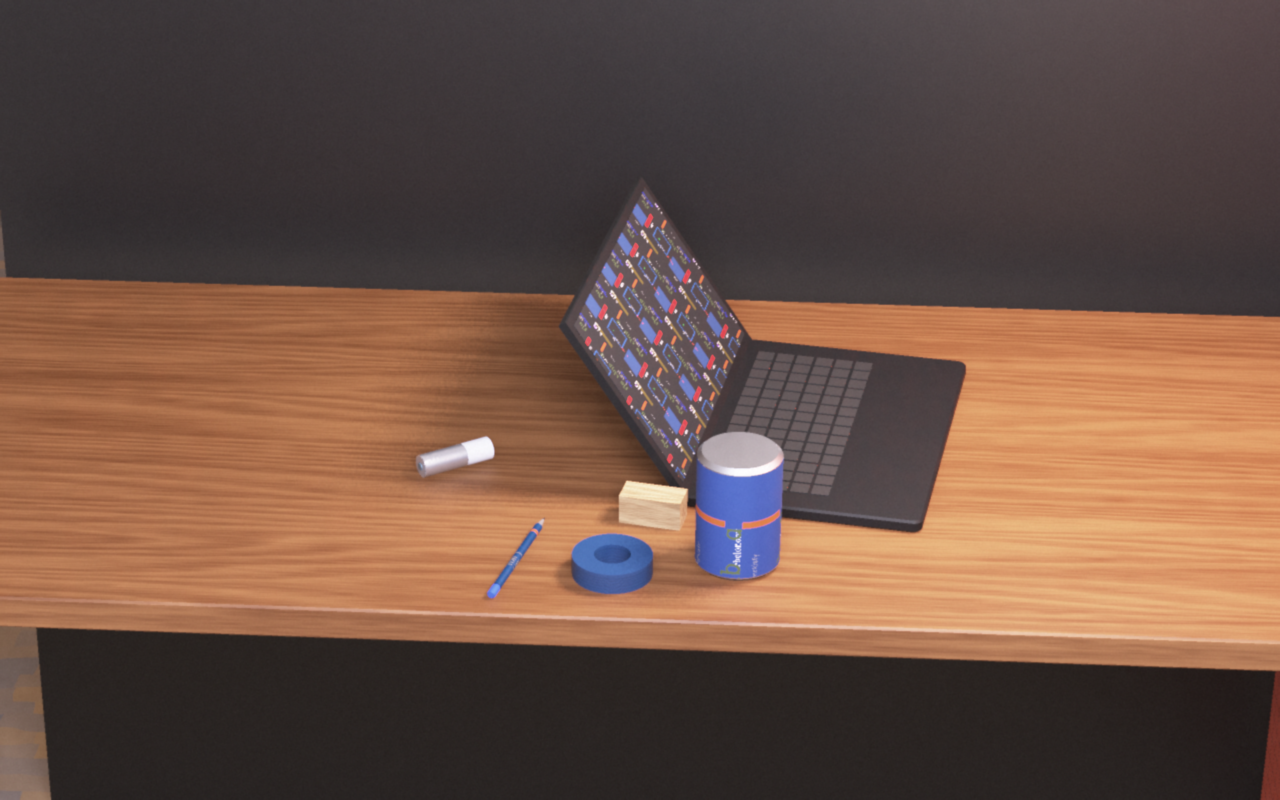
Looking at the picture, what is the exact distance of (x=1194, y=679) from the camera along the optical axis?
144.86 inches

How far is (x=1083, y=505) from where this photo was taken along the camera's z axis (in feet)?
9.992

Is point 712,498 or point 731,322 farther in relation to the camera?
point 731,322

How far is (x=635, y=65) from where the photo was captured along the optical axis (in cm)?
337.6

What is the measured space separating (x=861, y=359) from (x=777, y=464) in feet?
1.321

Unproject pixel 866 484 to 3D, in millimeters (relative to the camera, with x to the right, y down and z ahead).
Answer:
(203, 76, 3051)

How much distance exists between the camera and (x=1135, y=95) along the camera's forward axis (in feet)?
11.039

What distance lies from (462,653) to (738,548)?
866 millimetres

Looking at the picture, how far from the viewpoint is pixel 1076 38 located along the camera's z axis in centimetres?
334.0

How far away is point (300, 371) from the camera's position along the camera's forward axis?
10.691 feet

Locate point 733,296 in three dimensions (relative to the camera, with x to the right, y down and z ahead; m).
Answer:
(0.096, -0.106, 3.491)

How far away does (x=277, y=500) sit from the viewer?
303.9 cm

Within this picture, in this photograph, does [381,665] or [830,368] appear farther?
[381,665]

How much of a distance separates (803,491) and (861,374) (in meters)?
0.236

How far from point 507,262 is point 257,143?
28.1 centimetres

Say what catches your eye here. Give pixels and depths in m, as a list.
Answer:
- block (653,505): 2.993 m
- battery (454,457): 3.079 m

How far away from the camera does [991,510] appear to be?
9.961 feet
